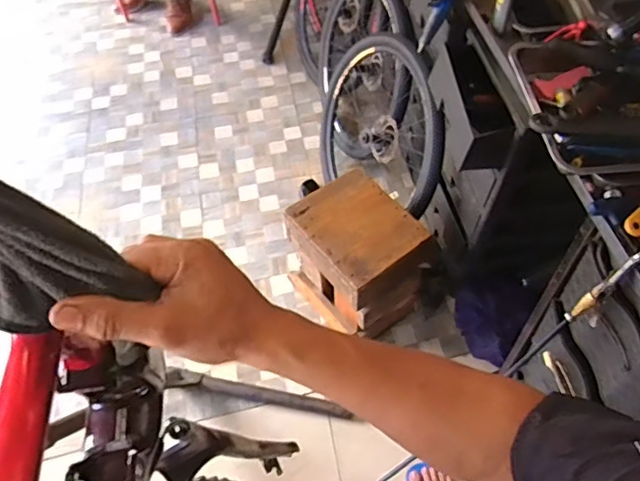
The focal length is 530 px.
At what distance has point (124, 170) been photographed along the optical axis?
6.744 ft

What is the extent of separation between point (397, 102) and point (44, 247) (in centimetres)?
140.4

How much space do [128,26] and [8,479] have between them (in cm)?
249.5

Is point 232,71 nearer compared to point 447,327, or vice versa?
point 447,327

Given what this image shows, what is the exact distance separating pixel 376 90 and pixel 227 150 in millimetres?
620

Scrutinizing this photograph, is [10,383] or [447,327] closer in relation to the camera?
[10,383]

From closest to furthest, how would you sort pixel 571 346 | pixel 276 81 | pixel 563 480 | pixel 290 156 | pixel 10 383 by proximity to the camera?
pixel 563 480
pixel 10 383
pixel 571 346
pixel 290 156
pixel 276 81

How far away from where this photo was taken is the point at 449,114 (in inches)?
48.21

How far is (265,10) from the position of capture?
260.0cm

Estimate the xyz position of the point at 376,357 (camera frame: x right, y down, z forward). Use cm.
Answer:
(4.5, 8.6, 40.6)

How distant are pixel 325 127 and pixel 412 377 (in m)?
1.609

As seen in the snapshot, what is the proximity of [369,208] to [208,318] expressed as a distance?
42.11 inches

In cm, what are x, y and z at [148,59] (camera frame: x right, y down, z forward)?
(-73.4, -80.2, 241.5)

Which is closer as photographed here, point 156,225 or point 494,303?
point 494,303

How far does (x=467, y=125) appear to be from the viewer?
1122 millimetres

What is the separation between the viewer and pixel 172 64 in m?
2.401

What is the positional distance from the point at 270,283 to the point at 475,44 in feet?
3.179

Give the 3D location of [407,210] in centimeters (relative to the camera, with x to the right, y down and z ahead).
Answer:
(24.3, -8.2, 141.9)

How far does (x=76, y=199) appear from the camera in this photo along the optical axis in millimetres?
2035

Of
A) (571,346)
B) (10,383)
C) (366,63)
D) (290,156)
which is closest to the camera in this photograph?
(10,383)

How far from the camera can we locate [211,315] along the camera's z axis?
0.369m

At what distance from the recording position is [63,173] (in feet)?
6.864

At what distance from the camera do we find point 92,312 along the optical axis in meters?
0.352
